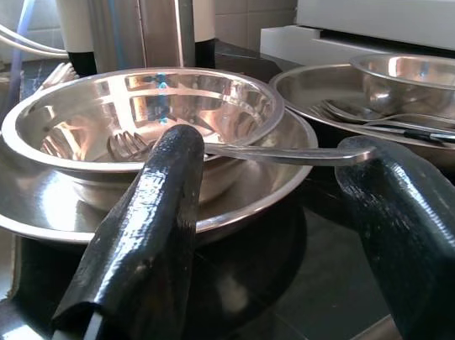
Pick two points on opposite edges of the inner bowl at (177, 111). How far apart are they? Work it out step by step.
Actual size: about 14.3 cm
Endpoints: (7, 143), (277, 93)
Size in pixels = sqrt((277 - 7)^2 + (143 - 93)^2) = 275 px
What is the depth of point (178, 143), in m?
0.084
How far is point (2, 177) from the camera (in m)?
0.170
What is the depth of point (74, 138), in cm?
20.0
